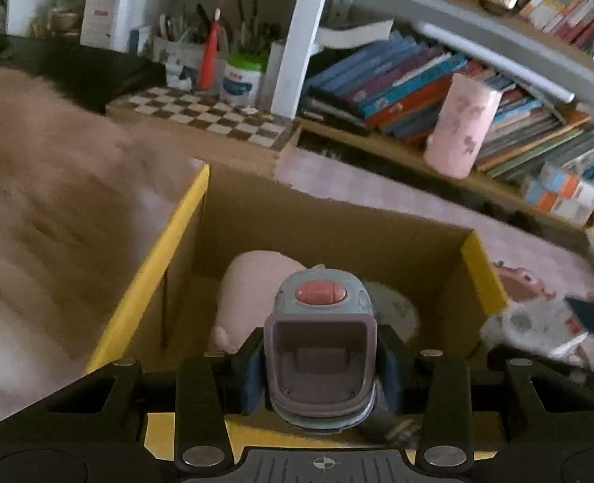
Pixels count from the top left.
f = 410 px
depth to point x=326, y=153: 75cm
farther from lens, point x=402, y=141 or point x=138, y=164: point x=402, y=141
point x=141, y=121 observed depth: 56cm
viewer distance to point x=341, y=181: 62cm
